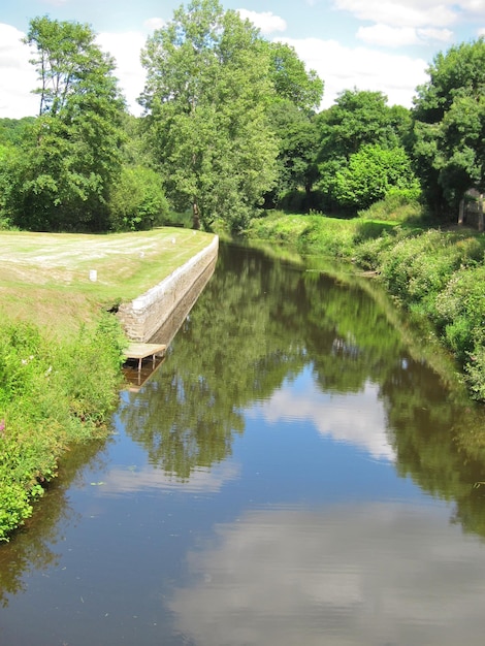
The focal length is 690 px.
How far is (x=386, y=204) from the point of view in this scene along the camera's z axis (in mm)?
59188

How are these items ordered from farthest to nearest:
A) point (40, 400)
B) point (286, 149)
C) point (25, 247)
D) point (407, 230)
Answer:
1. point (286, 149)
2. point (407, 230)
3. point (25, 247)
4. point (40, 400)

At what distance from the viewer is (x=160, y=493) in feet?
35.6

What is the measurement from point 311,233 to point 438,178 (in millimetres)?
20299

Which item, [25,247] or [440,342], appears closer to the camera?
[440,342]

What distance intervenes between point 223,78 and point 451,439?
47.7 meters

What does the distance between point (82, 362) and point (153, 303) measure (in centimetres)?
784

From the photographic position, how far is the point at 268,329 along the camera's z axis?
84.1 feet

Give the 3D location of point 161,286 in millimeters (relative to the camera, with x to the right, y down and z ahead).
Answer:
(-2710, -1225, 22938)

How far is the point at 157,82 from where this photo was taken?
54094mm

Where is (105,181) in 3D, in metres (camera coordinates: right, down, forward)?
(-8.10, -8.41, 40.62)

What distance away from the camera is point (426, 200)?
48.6 metres

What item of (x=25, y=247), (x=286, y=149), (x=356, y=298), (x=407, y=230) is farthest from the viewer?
(x=286, y=149)

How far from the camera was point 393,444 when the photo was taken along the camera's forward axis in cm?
1416

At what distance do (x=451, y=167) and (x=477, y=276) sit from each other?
16.8 m

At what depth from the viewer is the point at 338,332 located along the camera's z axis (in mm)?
26141

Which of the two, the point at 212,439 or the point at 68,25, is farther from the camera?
the point at 68,25

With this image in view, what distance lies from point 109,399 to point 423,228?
35.4 m

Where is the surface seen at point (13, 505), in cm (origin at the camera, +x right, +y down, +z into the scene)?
(-283, 226, 849)

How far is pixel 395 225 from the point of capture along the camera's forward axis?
166ft

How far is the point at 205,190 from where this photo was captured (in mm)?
55188

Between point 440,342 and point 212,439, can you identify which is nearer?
point 212,439

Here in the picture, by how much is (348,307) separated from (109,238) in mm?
14322
